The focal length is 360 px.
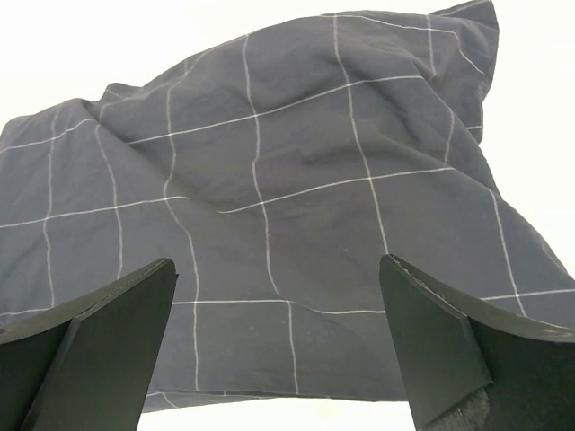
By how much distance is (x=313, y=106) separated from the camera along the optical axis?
0.986 ft

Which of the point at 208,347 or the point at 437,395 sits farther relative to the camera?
the point at 208,347

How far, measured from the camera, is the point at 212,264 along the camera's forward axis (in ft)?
0.975

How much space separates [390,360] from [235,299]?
127 millimetres

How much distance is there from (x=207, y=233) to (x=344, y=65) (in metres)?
0.182

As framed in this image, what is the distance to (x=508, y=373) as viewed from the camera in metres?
0.061

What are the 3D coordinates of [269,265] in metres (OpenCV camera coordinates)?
(-0.015, 0.038, 0.290)

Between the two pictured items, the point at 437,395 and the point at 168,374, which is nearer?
the point at 437,395

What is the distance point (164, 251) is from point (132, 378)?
21.6 cm

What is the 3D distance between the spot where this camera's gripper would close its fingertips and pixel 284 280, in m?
0.139

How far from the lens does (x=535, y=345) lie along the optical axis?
55 millimetres

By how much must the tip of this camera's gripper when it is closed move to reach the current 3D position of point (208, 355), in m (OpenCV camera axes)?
(-0.059, 0.091, 0.135)

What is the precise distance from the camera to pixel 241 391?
269 millimetres

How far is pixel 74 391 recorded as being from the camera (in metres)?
0.079

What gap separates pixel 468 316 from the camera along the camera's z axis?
0.262 feet

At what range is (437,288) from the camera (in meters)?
0.101

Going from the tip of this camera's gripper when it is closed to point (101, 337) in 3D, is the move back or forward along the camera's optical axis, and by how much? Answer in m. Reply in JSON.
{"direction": "back", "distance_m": 0.060}

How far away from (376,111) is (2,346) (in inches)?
10.95

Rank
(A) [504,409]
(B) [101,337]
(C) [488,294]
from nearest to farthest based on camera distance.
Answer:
(A) [504,409] → (B) [101,337] → (C) [488,294]

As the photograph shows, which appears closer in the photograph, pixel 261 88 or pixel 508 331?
pixel 508 331

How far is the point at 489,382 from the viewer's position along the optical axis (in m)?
0.067

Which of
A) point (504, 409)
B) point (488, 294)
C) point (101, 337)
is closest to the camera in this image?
point (504, 409)

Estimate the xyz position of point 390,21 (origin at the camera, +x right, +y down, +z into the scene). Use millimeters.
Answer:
(91, -176, 309)

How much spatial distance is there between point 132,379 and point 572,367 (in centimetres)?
10.9

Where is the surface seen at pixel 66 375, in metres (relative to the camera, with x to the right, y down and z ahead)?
(-0.048, 0.034, 0.076)

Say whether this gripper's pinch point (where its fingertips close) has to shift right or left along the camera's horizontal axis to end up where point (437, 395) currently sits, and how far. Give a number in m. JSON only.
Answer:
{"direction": "right", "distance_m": 0.044}

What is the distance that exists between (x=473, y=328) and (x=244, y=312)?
229 mm
